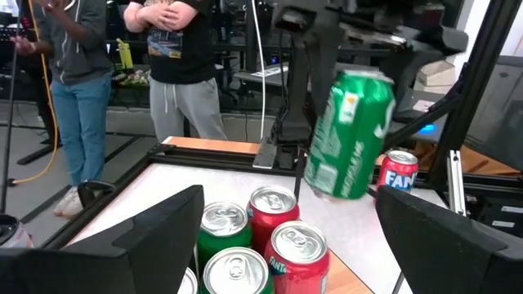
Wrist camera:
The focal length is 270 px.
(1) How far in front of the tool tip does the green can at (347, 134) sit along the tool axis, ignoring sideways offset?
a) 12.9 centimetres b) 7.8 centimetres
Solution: a) 12.9 centimetres
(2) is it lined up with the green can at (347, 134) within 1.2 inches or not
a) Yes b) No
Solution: b) No
